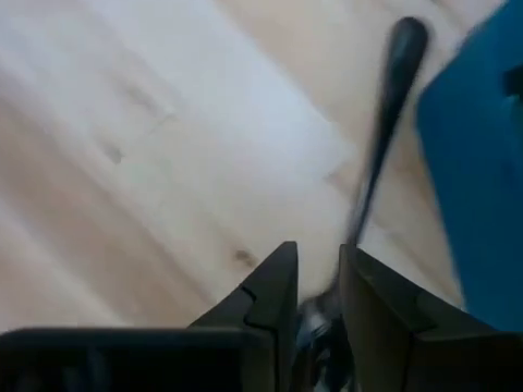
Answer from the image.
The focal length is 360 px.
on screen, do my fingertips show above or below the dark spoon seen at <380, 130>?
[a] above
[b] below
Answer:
b
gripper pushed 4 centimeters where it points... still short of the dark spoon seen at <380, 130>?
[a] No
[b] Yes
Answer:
b
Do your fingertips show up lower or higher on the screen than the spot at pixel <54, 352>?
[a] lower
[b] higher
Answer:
b
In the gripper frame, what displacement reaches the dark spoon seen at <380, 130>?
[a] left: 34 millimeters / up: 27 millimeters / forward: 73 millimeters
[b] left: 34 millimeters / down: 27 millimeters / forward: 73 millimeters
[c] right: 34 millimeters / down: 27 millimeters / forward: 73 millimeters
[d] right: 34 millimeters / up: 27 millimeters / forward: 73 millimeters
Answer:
d
